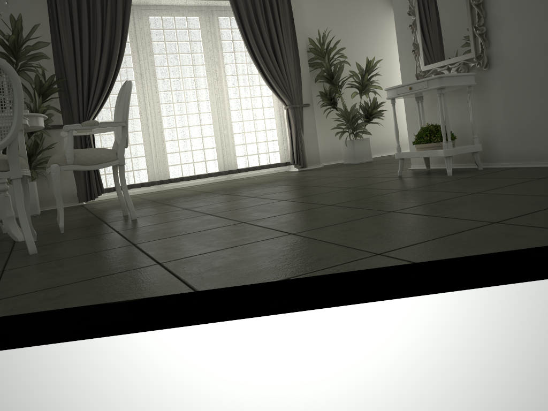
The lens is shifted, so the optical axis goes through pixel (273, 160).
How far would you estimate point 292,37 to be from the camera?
686 cm

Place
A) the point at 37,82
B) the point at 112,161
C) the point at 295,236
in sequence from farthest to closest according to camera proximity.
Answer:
the point at 37,82, the point at 112,161, the point at 295,236

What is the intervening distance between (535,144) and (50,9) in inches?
205

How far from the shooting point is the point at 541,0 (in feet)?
11.3

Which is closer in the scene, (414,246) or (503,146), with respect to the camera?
(414,246)

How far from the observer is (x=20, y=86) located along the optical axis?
2.47 m

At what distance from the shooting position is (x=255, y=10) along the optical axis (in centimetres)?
660

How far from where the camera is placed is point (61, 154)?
327 centimetres

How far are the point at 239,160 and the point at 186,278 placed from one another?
4.98m

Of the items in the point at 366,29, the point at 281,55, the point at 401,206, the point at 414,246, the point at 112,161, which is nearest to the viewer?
the point at 414,246

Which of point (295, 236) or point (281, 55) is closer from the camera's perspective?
point (295, 236)

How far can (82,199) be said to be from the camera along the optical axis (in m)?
5.50

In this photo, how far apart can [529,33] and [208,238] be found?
9.51ft

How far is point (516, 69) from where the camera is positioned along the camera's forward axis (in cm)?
370

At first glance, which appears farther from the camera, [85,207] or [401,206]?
[85,207]

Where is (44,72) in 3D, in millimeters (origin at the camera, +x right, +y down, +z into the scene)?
(-2504, -965, 5160)

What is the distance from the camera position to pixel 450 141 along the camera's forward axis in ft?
12.4

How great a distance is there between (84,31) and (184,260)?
450 cm

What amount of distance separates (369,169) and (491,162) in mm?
1607

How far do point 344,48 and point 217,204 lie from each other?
4.15 meters

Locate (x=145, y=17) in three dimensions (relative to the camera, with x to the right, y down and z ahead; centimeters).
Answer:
(-164, -182, 601)

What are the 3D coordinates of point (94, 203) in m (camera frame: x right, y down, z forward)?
(-2.11, 0.50, 5.57)

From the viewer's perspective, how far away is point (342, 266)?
1.52 metres
